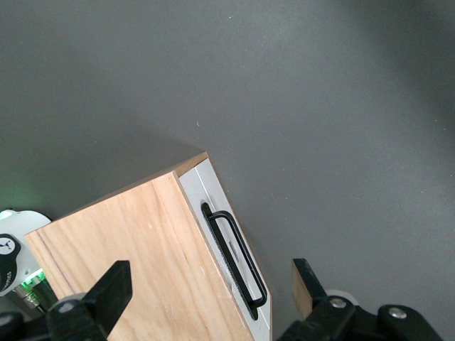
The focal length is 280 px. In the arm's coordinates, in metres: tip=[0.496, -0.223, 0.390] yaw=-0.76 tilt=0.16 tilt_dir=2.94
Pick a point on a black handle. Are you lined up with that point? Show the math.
Black handle: pixel (210, 216)
Where the gripper would land: (251, 170)
Error right in the image ~ -0.051 m
Error up in the image ~ -0.042 m
Image right, in the arm's axes = (cos(yaw), sin(yaw)) = (cos(-0.76), sin(-0.76)) = (0.725, -0.689)
Image up, in the arm's axes = (-sin(yaw), cos(yaw)) = (0.689, 0.725)
Move = error right * image right + error up * image up = -0.051 * (0.725, -0.689) + (-0.042) * (0.689, 0.725) = (-0.066, 0.005) m
Target = tip + move = (0.496, -0.223) + (-0.066, 0.005) = (0.430, -0.218) m
Distance to move = sqrt((-0.066)**2 + 0.005**2) = 0.066 m
Lined up (within 0.02 m)? 0.066 >= 0.02, so no
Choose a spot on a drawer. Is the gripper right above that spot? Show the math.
Drawer: pixel (202, 188)
Where the gripper would land: (251, 170)
Error right in the image ~ -0.070 m
Error up in the image ~ -0.009 m
Image right, in the arm's axes = (cos(yaw), sin(yaw)) = (cos(-0.76), sin(-0.76)) = (0.725, -0.689)
Image up, in the arm's axes = (-sin(yaw), cos(yaw)) = (0.689, 0.725)
Move = error right * image right + error up * image up = -0.070 * (0.725, -0.689) + (-0.009) * (0.689, 0.725) = (-0.057, 0.042) m
Target = tip + move = (0.496, -0.223) + (-0.057, 0.042) = (0.439, -0.181) m
Distance to move = sqrt((-0.057)**2 + 0.042**2) = 0.071 m
Lined up (within 0.02 m)? 0.071 >= 0.02, so no
